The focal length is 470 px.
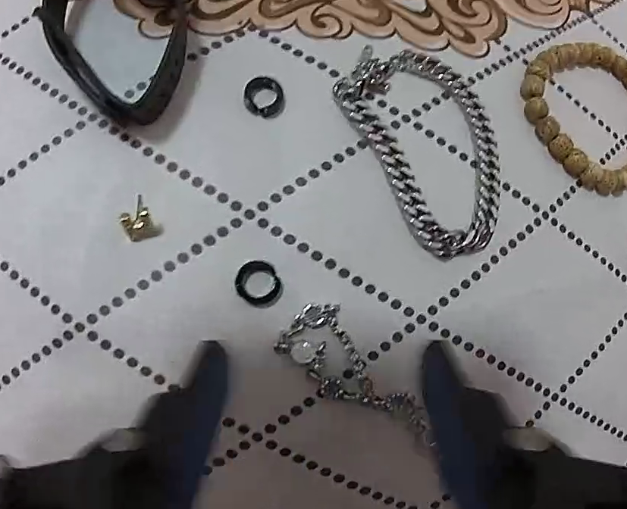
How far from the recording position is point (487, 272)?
0.152 metres

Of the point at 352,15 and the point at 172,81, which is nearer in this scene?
the point at 172,81

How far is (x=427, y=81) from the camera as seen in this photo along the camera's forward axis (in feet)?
0.519

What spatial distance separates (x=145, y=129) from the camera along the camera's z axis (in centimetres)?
14.0

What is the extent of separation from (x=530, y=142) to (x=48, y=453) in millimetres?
204

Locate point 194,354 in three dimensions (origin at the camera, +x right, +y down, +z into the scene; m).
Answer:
(-0.036, 0.030, 0.134)

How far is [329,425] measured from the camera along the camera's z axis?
137 mm

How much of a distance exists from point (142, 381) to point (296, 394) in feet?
0.153

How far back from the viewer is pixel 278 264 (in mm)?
142

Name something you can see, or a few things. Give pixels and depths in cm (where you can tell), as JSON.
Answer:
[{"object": "crystal-set chain", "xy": [341, 366]}, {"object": "bead bracelet", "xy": [591, 120]}, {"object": "black watch", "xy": [114, 18], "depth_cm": 14.3}, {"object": "silver curb chain", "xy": [424, 154]}, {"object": "gold stud", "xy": [140, 228], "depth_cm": 13.2}]

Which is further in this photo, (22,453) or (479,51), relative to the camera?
(479,51)

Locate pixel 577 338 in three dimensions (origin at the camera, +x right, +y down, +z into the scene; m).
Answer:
(0.100, 0.033, 0.154)

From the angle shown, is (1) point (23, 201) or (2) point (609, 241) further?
(2) point (609, 241)

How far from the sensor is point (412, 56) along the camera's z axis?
0.155 meters

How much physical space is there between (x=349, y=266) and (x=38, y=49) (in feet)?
0.452

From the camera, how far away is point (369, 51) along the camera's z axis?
15.6cm

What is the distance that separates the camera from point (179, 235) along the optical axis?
138 millimetres

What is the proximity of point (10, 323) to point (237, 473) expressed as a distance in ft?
0.283
